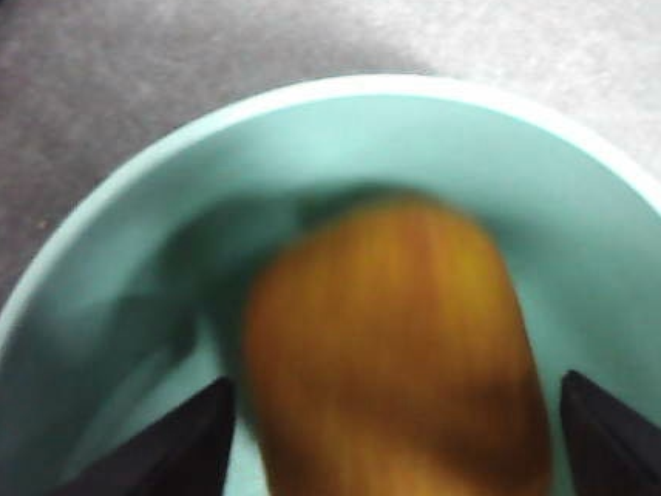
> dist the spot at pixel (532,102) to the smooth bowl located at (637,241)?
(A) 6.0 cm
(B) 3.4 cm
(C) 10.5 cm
(A)
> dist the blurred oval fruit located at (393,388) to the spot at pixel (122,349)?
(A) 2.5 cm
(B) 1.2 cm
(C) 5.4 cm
(C)
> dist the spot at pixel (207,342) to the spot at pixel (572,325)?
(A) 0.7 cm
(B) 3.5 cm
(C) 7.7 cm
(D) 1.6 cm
(C)
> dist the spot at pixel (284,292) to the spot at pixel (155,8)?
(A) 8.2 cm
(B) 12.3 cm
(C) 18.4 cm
(A)
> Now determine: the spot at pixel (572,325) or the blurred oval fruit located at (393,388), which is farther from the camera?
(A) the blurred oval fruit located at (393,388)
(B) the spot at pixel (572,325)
(B)
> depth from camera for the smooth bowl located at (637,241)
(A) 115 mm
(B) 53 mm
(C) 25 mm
(A)
